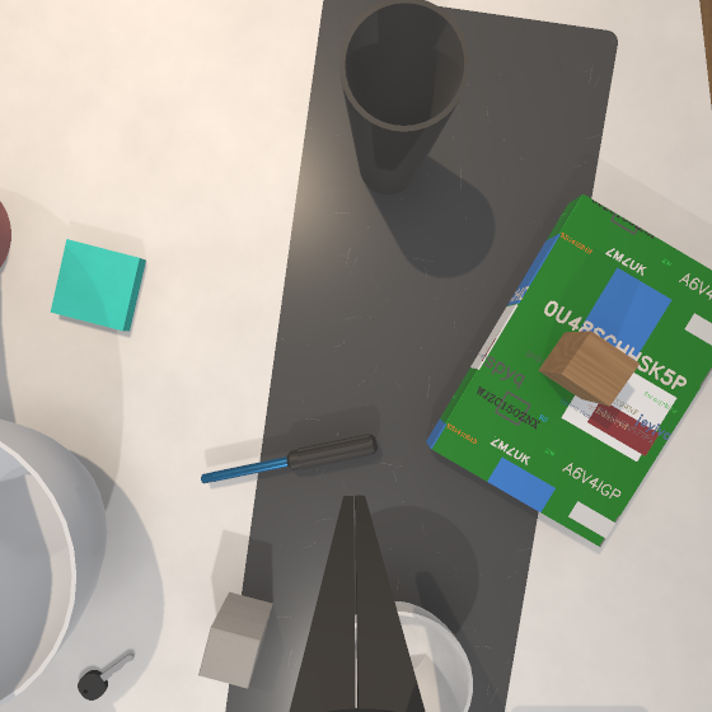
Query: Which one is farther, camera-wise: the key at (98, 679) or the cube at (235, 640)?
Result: the key
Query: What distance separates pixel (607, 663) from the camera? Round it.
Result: ~30 centimeters
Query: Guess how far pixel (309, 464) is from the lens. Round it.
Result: ~28 centimeters
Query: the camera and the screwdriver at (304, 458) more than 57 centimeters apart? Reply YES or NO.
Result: NO
